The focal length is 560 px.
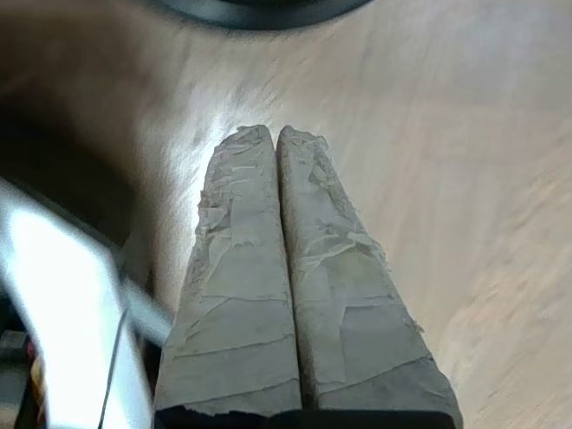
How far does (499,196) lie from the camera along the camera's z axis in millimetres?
790

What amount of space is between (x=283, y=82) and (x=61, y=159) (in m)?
0.272

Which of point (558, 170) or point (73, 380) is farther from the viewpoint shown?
point (558, 170)

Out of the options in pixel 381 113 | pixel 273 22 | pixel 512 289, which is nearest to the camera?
pixel 273 22

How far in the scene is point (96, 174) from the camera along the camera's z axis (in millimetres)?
598

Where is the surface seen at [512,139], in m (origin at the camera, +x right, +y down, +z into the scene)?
(0.284, -0.096, 0.738)

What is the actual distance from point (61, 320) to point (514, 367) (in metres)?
0.804

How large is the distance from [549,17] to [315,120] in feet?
0.924

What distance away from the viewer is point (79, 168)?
21.73 inches

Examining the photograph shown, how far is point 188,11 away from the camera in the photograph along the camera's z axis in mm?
275

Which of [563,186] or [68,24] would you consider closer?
[68,24]

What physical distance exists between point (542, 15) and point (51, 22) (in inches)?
21.37

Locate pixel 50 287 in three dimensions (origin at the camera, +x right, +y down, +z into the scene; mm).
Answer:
(-209, 64, 478)

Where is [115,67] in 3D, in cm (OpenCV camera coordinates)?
(-19.6, -16.9, 61.3)

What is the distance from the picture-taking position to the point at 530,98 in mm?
703

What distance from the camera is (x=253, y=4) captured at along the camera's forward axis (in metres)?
0.278

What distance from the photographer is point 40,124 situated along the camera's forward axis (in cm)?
64.4

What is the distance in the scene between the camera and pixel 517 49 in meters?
0.661

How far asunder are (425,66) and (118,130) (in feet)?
1.224

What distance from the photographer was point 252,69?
2.096 ft

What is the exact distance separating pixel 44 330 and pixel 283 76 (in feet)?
1.234

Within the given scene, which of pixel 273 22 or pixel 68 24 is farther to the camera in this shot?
pixel 68 24

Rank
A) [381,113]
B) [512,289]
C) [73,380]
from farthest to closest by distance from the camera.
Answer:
1. [512,289]
2. [381,113]
3. [73,380]
